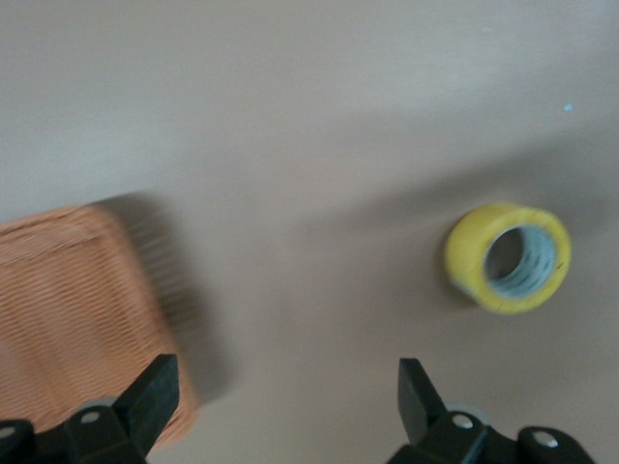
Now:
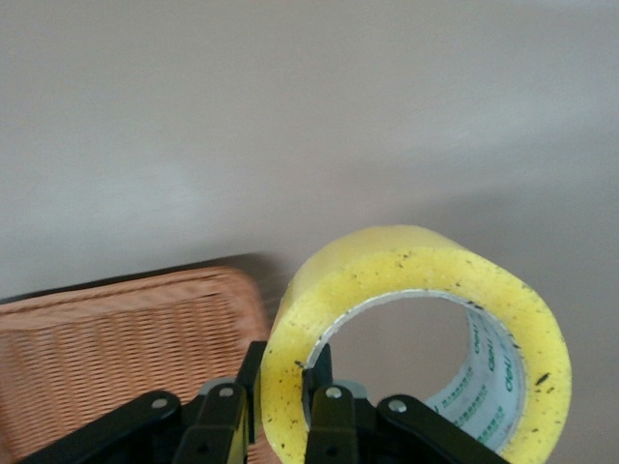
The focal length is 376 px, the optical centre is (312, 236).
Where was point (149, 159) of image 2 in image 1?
out of view
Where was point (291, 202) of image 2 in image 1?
[159, 134]
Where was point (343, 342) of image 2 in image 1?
[237, 276]
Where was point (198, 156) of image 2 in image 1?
[46, 90]
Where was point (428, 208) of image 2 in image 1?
[307, 127]
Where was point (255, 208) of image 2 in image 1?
[121, 144]
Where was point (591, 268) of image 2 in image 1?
[480, 176]
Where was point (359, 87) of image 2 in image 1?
out of view
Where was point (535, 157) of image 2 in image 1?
[412, 62]
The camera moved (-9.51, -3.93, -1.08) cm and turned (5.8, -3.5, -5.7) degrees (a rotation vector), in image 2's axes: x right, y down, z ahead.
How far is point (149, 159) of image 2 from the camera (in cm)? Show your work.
Same point in image 1: out of view, so can't triangulate
Depth ≈ 37.7 cm
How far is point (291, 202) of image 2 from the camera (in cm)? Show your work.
Same point in image 1: (159, 134)
Lens distortion: small
Corrected for the turn = (159, 134) rotated by (-5.8, 3.5, 5.7) degrees = (197, 163)
Disparity in x = 197 − 291 = -94 px
Pixels from centre = 197 − 312 = -115 px
Depth = (focal length × move right − pixels from centre × move ahead) / disparity = (376 × (-9.51) − (-115) × (-1.08)) / (-94) = (-3575.76 − 124.2) / (-94) = -3699.96 / (-94) = 39.4 cm
